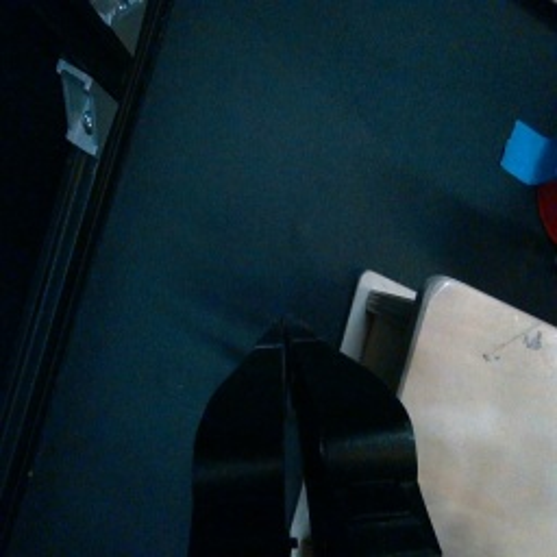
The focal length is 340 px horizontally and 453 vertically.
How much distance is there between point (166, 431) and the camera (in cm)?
23.3

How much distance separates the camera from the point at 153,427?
0.763 feet

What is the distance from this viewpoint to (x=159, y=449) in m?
0.234

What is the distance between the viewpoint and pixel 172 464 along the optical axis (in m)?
0.235

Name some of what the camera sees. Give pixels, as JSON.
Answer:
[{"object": "drawer", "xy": [388, 331]}]

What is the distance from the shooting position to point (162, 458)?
0.234 metres

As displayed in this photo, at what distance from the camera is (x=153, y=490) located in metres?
0.235
